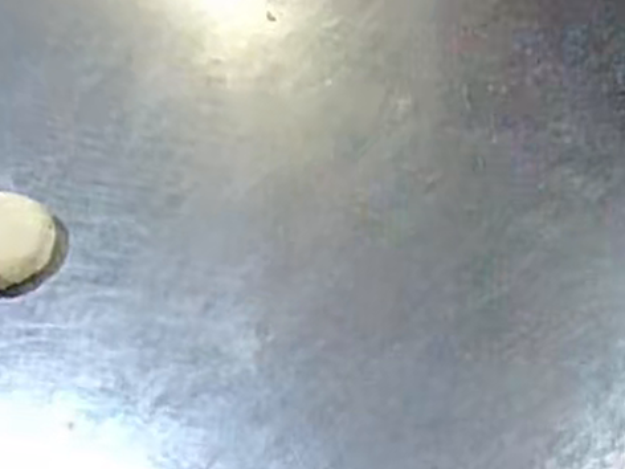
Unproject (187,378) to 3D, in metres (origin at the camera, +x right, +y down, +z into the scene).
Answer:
(-0.074, 0.089, 0.658)

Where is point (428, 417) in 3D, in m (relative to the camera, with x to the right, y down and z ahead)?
(0.069, 0.110, 0.616)

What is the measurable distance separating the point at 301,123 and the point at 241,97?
0.054 meters

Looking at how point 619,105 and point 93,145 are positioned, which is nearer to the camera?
point 619,105

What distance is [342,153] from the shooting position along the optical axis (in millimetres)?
742

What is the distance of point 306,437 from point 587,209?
24.3cm

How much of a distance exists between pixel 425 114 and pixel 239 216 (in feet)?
0.497

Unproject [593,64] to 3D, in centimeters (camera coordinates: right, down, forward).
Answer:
(20.7, -12.6, 75.4)

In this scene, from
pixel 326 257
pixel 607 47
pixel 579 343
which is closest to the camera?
pixel 579 343

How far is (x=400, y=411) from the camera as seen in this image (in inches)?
24.49

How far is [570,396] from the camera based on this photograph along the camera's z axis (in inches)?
23.96

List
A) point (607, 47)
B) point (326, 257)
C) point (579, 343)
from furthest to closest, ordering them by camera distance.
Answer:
point (607, 47), point (326, 257), point (579, 343)

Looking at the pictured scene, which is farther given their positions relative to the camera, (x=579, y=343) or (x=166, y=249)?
(x=166, y=249)

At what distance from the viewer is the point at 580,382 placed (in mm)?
614

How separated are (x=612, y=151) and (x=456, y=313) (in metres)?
0.168

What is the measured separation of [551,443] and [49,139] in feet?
1.430

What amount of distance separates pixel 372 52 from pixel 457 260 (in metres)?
0.193

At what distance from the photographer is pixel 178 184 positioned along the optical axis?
75.7cm

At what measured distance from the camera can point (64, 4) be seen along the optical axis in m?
0.894

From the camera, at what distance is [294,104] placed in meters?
0.776

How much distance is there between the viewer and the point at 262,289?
2.241 ft

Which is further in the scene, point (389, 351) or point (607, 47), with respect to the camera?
point (607, 47)

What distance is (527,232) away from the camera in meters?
0.685
